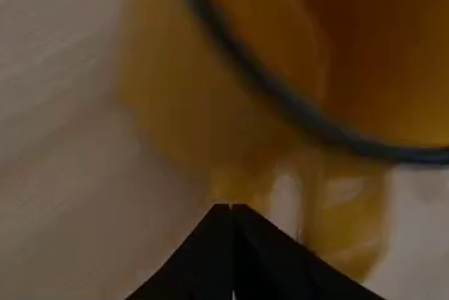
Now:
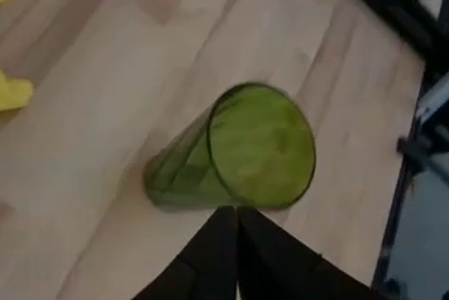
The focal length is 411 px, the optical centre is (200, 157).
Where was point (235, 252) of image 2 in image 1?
on the gripper
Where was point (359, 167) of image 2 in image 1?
out of view
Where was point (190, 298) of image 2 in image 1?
on the gripper
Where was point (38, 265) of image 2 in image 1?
out of view
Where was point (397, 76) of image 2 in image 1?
out of view
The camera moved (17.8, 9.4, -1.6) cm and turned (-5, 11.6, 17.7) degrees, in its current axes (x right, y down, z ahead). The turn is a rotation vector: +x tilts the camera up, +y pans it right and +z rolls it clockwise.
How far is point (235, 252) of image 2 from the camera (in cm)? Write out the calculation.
Match in image 1: it moves with the camera, so can't triangulate
Depth by eye ≈ 8.1 cm
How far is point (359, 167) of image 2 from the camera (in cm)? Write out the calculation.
Match in image 1: out of view, so can't triangulate
Depth by eye ≈ 55.0 cm
